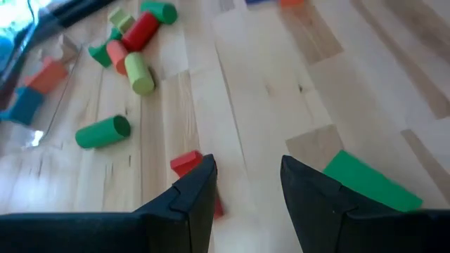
Input: Suppose someone insists the blue block near (19, 114) is not closer to the camera than the green block near (346, 169). Are they right or wrong?
Output: right
Input: If a grasp were aimed at the exact centre of this view, on which side of the gripper would the green block near (346, 169) be, right or left?
Output: right
Input: By the rule that equal-sized things look smaller with distance, which of two equal-sized objects at these positions would seem largest, the green block near (346, 169) or the blue block near (19, 114)?
Output: the green block
Input: If the green block near (346, 169) were shoved straight toward the green cylinder near (108, 131), which way would it slide in the camera's view, right or left?
Output: left
Input: If y counts upward from the bottom of the image, does max(y of the blue block near (19, 114), y of the green block near (346, 169)) equal the y of the blue block near (19, 114)?
Output: yes
Input: Which side, left or right, should the arm veer to deliberately nudge the blue block near (19, 114)?
Output: left
